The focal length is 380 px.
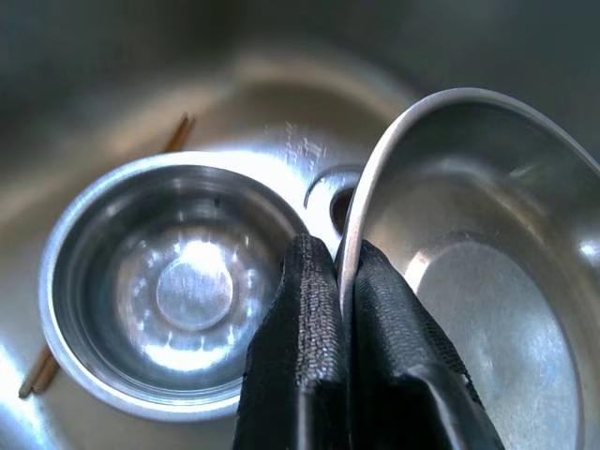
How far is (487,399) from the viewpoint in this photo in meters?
0.139

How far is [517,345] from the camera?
151 millimetres

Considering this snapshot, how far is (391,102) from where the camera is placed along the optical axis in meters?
0.355

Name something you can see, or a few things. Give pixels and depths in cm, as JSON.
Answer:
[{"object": "wooden chopstick", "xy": [177, 130], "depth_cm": 29.9}, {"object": "smaller steel bowl", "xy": [177, 281], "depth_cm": 24.5}, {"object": "large steel bowl", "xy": [469, 281], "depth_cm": 15.3}]

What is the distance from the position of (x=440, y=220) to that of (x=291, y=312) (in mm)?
110

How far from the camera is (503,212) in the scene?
0.172m

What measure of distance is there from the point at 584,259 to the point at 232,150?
24.3cm

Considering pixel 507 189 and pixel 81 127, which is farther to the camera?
pixel 81 127

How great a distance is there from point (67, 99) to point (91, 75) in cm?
2.3

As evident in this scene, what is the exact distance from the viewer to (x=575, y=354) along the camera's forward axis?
0.162 metres

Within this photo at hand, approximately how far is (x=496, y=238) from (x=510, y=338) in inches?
1.71

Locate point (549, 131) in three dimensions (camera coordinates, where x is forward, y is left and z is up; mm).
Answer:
(157, -103, 37)

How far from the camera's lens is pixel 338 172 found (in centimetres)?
33.0

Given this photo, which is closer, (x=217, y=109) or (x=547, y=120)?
(x=547, y=120)

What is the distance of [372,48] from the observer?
33.9 centimetres

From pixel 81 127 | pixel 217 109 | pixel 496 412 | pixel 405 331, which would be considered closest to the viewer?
pixel 405 331

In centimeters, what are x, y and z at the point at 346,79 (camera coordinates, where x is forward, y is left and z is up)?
(35.6, -4.3, 13.2)

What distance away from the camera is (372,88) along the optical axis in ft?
1.168
